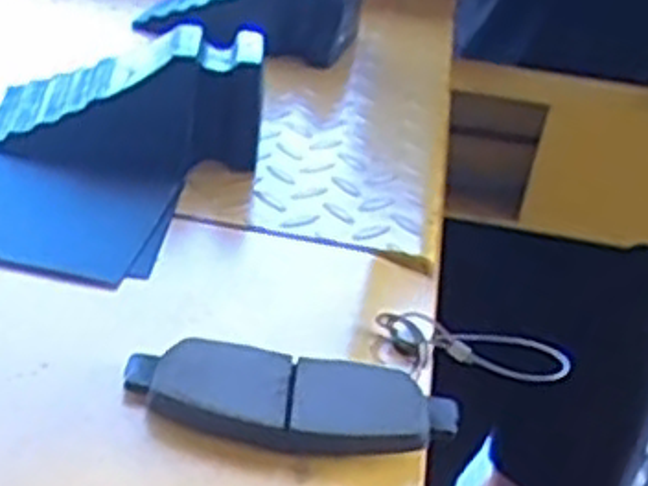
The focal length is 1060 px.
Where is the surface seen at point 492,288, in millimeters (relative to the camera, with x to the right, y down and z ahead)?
(209, 57, 1337)

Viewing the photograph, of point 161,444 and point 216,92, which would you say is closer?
point 161,444

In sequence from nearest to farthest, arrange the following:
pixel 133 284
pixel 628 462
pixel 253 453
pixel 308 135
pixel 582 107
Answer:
pixel 253 453 → pixel 133 284 → pixel 308 135 → pixel 582 107 → pixel 628 462

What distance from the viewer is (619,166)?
1116mm

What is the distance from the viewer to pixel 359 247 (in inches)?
23.78

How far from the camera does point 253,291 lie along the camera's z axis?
559 millimetres

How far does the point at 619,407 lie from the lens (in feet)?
5.103

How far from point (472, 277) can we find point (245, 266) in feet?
2.582

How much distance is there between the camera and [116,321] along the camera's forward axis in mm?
506

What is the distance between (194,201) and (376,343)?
0.159 metres

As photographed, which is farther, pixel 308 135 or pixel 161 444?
pixel 308 135

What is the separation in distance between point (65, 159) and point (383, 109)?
0.248 meters

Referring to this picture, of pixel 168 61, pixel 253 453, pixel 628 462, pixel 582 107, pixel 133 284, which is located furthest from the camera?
pixel 628 462

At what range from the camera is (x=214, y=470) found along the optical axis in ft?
1.393

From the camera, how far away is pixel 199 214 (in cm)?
61.3

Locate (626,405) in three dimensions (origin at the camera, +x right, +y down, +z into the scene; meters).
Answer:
(0.434, 0.235, 1.548)

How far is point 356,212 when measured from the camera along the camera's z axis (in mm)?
644

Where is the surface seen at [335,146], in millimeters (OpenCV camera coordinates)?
(7, -64, 717)

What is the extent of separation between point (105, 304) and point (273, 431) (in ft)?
0.431

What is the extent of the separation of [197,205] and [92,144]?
0.081m

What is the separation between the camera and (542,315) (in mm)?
1418

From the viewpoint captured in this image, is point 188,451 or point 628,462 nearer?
point 188,451

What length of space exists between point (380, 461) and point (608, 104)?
69.5 cm
